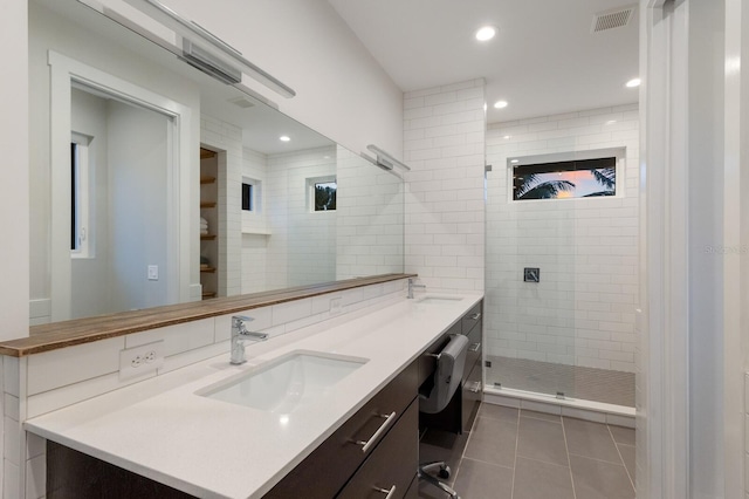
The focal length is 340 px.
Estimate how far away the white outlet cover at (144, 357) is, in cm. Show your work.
Edges: (119, 366), (163, 354)
Actual size ≈ 12.6 cm
Size in the image = √((163 - 119)² + (366 - 354)²) = 46 px
Distance = focal length · actual size / size in the image = 340 · 12.6 / 46 = 93.1 cm
